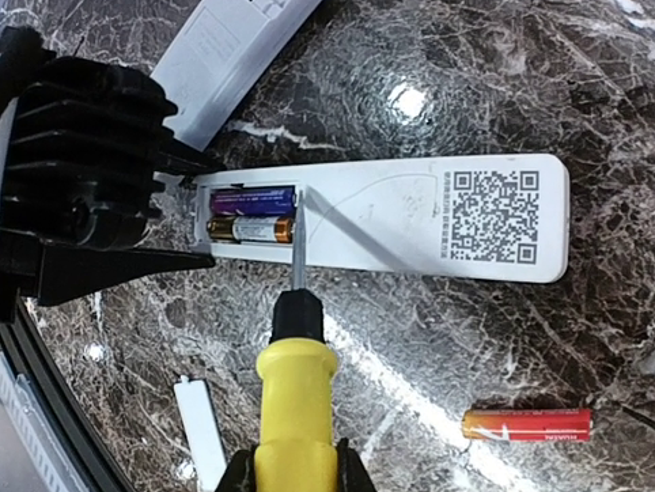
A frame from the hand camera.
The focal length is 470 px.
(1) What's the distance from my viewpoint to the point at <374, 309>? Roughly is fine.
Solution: 17 cm
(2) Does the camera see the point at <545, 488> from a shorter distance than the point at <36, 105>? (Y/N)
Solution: N
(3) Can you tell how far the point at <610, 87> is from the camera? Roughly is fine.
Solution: 13 cm
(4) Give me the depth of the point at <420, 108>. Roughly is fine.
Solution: 16 cm
